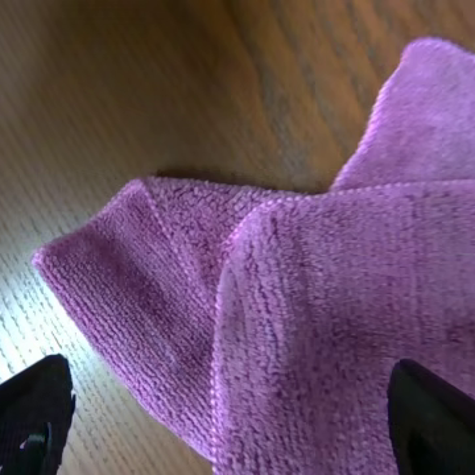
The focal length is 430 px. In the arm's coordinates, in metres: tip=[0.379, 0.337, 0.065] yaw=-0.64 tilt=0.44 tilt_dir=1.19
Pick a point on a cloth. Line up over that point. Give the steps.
Cloth: at (252, 296)
Where the gripper would land: (242, 345)
Error right in the picture ≈ 0.003 m
Error up in the picture ≈ 0.015 m
Picture right, in the arm's axes = (cos(yaw), sin(yaw)) = (cos(-0.64), sin(-0.64)) = (0.802, -0.597)
Picture up, in the arm's axes = (-sin(yaw), cos(yaw)) = (0.597, 0.802)
Move = error right × picture right + error up × picture up = 0.003 × (0.802, -0.597) + 0.015 × (0.597, 0.802) = (0.011, 0.010) m
Goal = tip + move = (0.379, 0.337) + (0.011, 0.010) = (0.390, 0.347) m
Length of the move = √(0.011² + 0.010²) = 0.015 m
Already lined up (within 0.02 m)? 0.015 < 0.02, so yes
